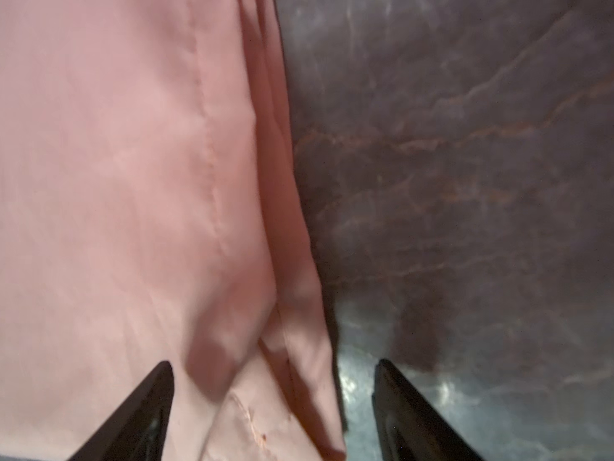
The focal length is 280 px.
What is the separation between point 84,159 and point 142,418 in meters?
0.089

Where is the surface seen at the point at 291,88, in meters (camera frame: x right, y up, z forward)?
(-0.006, 0.049, 0.104)

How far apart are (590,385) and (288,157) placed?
0.118 m

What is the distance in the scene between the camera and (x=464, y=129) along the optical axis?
0.098 meters

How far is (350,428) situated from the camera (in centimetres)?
11.9

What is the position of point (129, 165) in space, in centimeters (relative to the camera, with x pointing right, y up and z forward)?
(-6.5, 2.2, 9.5)

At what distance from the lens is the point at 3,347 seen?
118mm

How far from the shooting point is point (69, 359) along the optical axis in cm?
11.1

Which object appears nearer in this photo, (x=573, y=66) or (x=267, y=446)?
(x=573, y=66)

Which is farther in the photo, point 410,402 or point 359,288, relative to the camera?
point 359,288

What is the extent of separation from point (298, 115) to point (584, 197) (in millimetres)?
91

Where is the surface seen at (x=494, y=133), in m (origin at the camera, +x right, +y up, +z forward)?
(0.058, 0.029, 0.097)

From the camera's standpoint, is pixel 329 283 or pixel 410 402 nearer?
pixel 410 402

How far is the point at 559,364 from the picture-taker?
0.103 m

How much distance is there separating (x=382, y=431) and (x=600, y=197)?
9.2cm

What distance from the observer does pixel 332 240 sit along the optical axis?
11.0cm

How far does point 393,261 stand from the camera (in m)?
0.107

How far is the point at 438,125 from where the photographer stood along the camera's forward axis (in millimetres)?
99

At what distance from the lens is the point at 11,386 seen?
0.391ft

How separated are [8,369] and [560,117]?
0.237 meters

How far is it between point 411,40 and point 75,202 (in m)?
0.136
